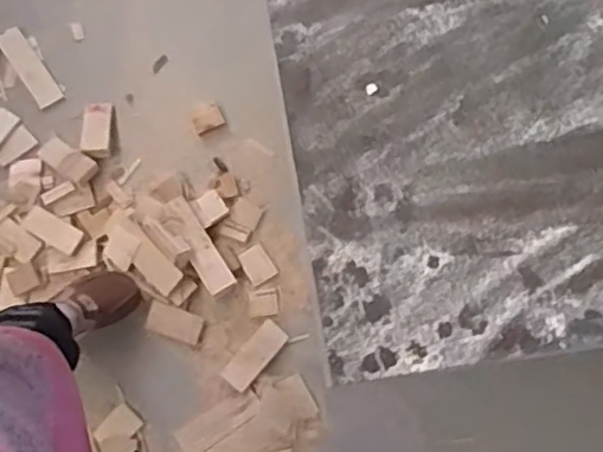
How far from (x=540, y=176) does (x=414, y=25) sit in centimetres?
15.4

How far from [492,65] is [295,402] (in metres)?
0.81

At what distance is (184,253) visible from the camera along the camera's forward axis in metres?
1.27

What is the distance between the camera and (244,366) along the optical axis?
1.26 metres

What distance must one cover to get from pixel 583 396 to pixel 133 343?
0.75 meters

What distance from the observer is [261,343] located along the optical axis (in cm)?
127.5

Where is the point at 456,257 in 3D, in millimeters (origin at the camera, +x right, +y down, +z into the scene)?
(112, 23, 542)

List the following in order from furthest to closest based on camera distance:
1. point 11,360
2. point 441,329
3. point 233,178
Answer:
point 233,178 > point 11,360 > point 441,329

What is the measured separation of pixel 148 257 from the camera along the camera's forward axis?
1.28 meters

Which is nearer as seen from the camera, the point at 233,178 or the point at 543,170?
the point at 543,170

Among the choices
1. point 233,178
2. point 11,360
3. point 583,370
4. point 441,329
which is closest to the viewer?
point 441,329

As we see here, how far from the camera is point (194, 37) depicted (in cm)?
140.5

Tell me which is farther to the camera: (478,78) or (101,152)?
(101,152)

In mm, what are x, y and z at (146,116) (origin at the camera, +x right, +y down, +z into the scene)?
(-290, -204, 1362)

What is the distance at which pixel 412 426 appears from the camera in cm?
125.7

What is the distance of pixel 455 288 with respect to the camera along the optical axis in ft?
1.76

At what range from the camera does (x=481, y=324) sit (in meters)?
0.53

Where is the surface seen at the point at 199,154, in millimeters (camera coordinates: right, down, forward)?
(-189, -133, 1356)

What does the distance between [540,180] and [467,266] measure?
8.7cm

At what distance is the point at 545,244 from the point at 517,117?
10.0 centimetres

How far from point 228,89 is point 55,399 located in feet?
2.60

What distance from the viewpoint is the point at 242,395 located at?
1.25m

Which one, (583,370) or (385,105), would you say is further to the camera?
(583,370)
